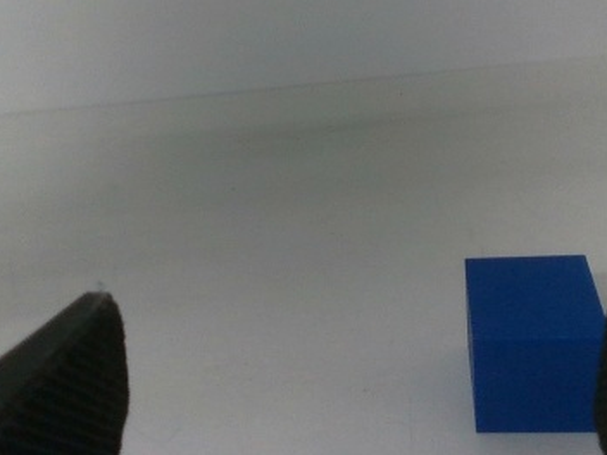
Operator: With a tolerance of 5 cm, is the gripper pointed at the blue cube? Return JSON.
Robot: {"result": false}
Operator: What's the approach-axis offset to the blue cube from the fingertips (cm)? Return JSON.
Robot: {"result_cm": 14.5}
